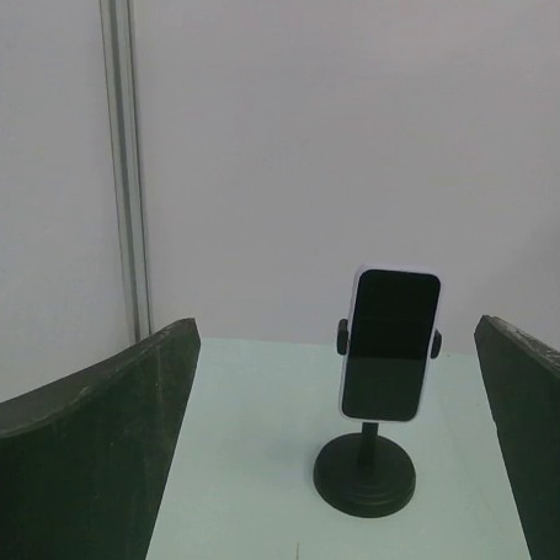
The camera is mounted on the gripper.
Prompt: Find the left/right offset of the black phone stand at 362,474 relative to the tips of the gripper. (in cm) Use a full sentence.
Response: The off-center distance of the black phone stand at 362,474 from the gripper centerline is 2.2cm right.

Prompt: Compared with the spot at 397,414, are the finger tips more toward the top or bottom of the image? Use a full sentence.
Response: The finger tips are nearer the top of the image than the spot at 397,414.

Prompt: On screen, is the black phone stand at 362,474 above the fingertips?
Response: No.

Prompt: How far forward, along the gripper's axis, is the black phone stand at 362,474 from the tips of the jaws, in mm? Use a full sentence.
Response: Projected onto the approach axis, the distance from the fingertips to the black phone stand at 362,474 comes to 75mm.

